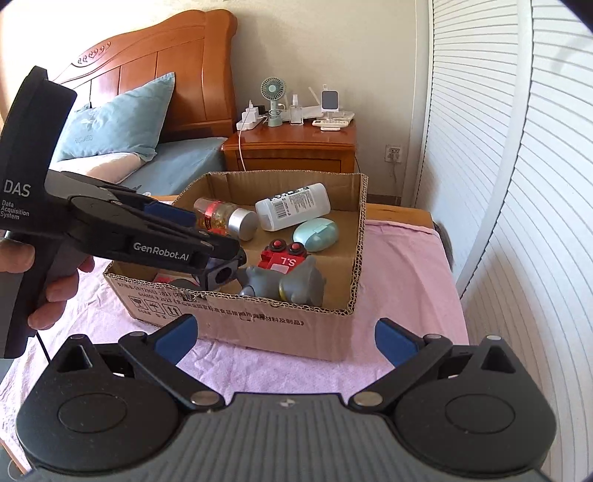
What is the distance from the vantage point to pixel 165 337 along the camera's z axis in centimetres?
9.8

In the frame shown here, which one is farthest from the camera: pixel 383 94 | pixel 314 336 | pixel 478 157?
pixel 383 94

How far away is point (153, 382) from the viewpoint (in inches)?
2.47

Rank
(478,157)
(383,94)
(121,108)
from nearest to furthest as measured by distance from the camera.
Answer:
1. (478,157)
2. (121,108)
3. (383,94)

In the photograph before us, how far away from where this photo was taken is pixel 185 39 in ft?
2.843

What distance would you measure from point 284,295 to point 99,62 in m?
1.662

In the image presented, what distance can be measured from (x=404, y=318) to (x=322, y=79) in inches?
44.50

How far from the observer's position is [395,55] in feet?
2.886

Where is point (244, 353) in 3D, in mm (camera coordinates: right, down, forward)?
(-40, 95, 251)

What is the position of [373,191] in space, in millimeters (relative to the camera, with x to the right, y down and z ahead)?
(441, -321, 1337)

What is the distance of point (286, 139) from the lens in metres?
0.896

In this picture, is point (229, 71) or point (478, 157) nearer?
point (478, 157)

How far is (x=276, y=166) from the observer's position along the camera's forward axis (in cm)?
93.5

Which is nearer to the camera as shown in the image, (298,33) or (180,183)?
(180,183)

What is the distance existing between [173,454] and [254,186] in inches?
15.85

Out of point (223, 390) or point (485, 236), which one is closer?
point (223, 390)

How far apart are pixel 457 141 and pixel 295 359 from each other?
830 millimetres

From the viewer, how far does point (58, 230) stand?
0.094 metres

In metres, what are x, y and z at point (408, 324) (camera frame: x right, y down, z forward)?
(0.124, 0.072, 0.257)

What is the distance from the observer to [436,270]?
0.309 meters

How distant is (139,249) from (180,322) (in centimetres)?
4.2

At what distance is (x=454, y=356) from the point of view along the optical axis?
75 mm

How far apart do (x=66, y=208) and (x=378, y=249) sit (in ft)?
1.104
